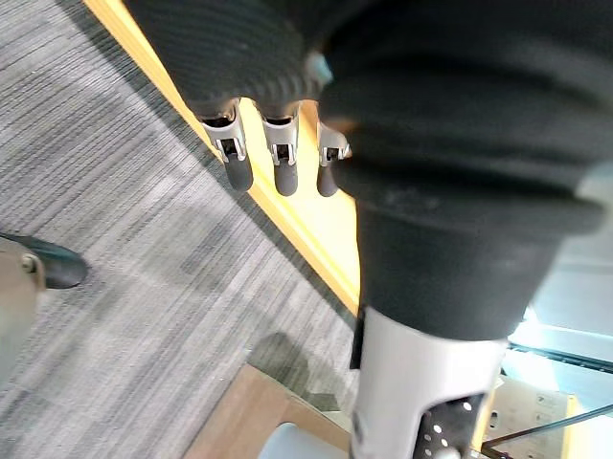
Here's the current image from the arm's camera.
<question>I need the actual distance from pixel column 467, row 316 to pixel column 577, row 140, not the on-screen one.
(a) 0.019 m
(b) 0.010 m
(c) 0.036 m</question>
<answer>(c) 0.036 m</answer>
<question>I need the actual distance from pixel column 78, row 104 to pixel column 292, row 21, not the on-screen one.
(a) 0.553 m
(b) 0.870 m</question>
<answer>(a) 0.553 m</answer>
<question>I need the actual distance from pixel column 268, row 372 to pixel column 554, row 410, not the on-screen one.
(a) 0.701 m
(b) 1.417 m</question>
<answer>(b) 1.417 m</answer>
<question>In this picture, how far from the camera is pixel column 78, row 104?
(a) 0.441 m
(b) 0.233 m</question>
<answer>(a) 0.441 m</answer>
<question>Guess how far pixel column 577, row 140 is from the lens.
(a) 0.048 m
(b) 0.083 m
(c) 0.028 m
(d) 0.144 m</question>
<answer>(a) 0.048 m</answer>
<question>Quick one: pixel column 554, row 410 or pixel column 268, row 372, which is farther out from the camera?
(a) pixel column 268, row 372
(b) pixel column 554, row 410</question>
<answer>(b) pixel column 554, row 410</answer>
